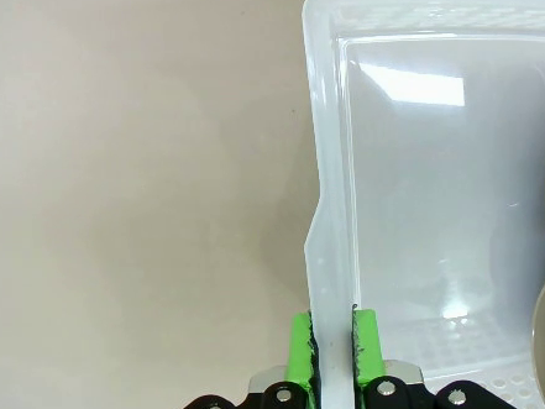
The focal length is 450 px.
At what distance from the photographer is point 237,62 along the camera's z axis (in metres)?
0.209

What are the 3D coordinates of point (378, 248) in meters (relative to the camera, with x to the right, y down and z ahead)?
(0.052, 0.022, 0.217)

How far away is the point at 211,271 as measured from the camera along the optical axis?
0.833ft

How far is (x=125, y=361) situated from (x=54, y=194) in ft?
0.416

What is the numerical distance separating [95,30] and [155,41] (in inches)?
1.44

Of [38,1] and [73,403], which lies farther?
[73,403]

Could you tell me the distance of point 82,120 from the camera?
0.769 ft

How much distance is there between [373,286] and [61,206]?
0.627 feet

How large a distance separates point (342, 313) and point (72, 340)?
24.5cm

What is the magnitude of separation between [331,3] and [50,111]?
7.46 inches

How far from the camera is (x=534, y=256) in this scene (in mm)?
206

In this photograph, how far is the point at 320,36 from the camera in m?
0.117

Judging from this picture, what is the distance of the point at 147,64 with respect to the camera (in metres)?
0.217

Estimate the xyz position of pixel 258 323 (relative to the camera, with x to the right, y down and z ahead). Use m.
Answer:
(-0.009, 0.071, 0.262)

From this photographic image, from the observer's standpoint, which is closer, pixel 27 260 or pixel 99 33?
pixel 99 33

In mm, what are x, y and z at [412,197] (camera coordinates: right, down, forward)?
(66, -4, 203)

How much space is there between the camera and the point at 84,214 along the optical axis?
0.841 feet

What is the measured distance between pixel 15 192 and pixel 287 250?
0.181 metres

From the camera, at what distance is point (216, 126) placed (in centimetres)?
22.2

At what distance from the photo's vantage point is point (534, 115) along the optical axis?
0.591ft

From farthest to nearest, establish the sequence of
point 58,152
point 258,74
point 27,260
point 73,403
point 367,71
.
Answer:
point 73,403 > point 27,260 > point 58,152 > point 258,74 > point 367,71

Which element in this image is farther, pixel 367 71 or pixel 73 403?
pixel 73 403

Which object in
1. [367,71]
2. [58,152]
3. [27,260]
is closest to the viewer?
[367,71]
